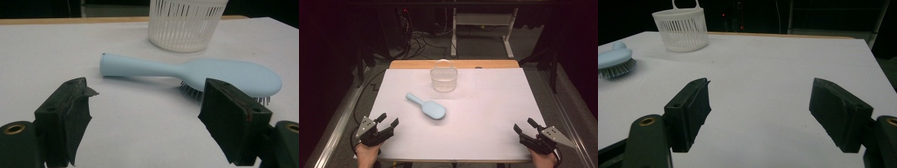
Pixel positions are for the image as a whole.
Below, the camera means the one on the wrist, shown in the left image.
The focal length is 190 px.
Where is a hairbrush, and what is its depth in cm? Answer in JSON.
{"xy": [194, 74], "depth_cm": 22.9}
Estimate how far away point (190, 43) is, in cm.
33.7
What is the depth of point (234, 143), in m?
0.08
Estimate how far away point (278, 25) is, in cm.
59.1
